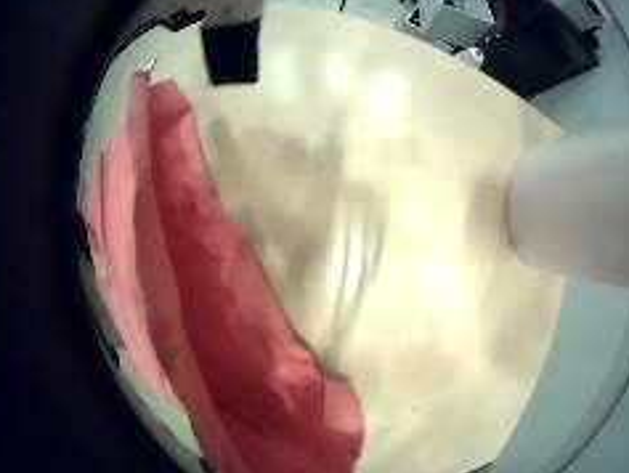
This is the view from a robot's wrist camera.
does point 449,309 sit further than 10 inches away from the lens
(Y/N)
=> N
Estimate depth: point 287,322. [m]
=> 0.17
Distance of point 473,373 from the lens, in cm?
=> 17
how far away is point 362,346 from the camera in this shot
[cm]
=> 17
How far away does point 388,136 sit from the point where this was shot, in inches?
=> 6
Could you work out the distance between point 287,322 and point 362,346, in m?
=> 0.07
